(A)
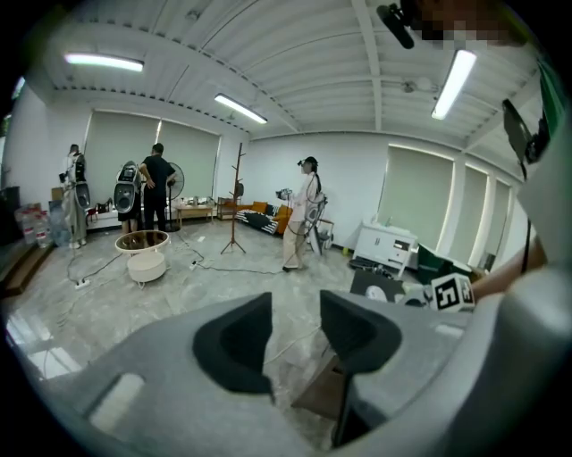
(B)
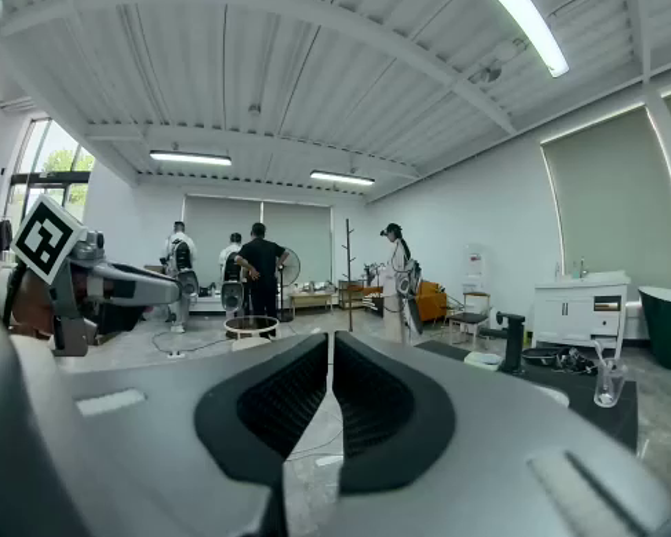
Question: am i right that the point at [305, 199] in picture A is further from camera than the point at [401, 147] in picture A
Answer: no

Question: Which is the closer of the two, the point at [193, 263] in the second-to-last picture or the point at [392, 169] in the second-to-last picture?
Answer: the point at [193, 263] in the second-to-last picture

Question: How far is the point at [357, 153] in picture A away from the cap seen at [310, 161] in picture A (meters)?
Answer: approx. 1.59 metres

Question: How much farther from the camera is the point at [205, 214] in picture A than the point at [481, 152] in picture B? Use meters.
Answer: 0.68 metres

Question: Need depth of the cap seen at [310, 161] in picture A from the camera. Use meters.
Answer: approx. 1.65 metres

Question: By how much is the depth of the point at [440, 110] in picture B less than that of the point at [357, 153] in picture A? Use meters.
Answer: 0.65 metres

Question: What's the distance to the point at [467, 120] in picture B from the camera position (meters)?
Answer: approx. 1.96 metres

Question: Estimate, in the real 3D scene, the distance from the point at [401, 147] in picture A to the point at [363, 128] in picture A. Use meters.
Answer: approx. 0.89 metres

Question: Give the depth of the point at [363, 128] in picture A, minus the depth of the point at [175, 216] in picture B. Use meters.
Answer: -1.36 metres

